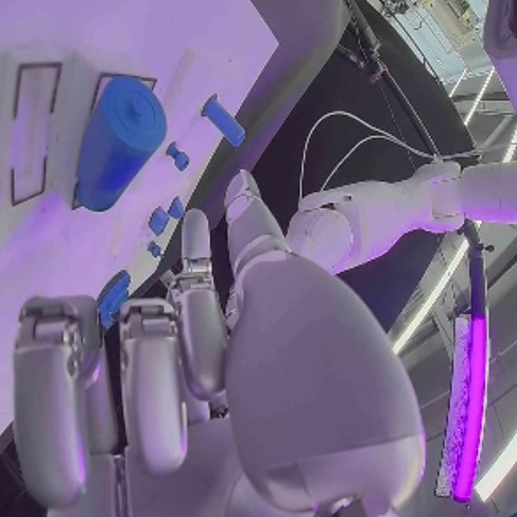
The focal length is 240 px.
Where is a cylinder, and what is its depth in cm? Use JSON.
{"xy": [127, 124], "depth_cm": 9.4}
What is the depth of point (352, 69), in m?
0.552
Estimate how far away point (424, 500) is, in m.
1.807
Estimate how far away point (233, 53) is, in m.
0.185
